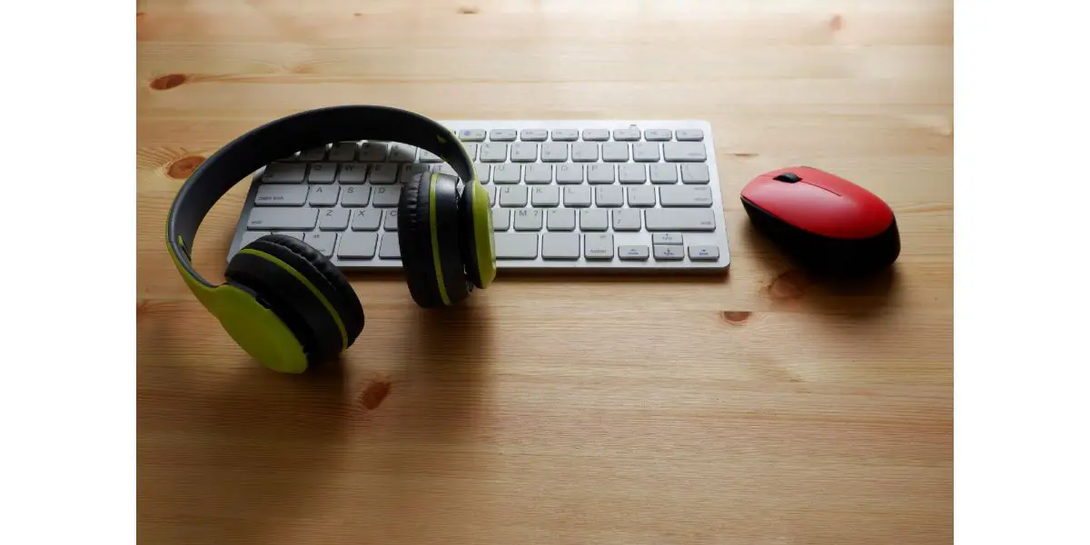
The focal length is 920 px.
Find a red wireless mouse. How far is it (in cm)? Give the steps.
Position in the image: (823, 220)
Opposite edges: (743, 187), (899, 252)
Size in the image = √((899 - 743)² + (252 - 187)²) = 169 px
Real size ≈ 9.3 cm
Depth = focal length × real size / size in the image = 920 × 9.3 / 169 = 50.6 cm
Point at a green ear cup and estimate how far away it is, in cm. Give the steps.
Position in the image: (431, 240)
Opposite edges: (424, 173), (437, 305)
Size in the image = √((437 - 424)² + (305 - 173)²) = 133 px
Real size ≈ 6.6 cm
Depth = focal length × real size / size in the image = 920 × 6.6 / 133 = 45.7 cm
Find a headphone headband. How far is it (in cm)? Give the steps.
Position in the image: (291, 143)
Opposite edges: (167, 214), (424, 116)
Size in the image = √((424 - 167)² + (214 - 116)²) = 275 px
Real size ≈ 16.8 cm
Depth = focal length × real size / size in the image = 920 × 16.8 / 275 = 56.2 cm
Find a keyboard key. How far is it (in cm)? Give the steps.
Position in the image: (679, 219)
Opposite edges: (643, 218), (714, 220)
Size in the image = √((714 - 643)² + (220 - 218)²) = 71 px
Real size ≈ 4.2 cm
Depth = focal length × real size / size in the image = 920 × 4.2 / 71 = 54.4 cm
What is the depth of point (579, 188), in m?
0.556
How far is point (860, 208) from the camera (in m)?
0.499
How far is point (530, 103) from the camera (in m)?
0.641
